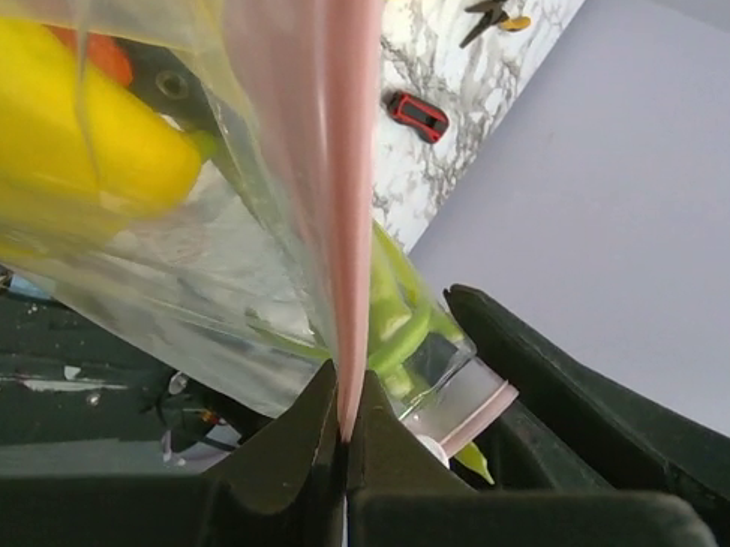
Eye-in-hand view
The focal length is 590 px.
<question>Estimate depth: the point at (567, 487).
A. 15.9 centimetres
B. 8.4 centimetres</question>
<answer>A</answer>
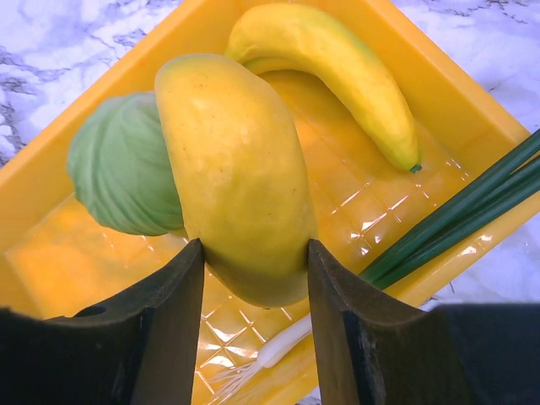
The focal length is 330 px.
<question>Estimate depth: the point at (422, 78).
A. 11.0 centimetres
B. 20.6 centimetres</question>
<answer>B</answer>
